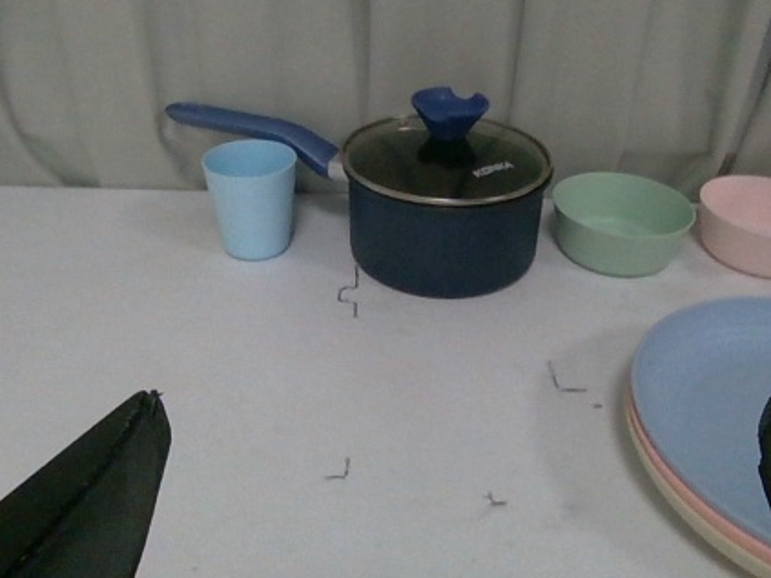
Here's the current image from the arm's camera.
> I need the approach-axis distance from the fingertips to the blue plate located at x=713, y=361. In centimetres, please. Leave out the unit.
30.2
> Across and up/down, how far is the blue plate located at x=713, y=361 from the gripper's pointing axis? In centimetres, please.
right by 21.2, down by 23.9
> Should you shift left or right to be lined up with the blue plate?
right
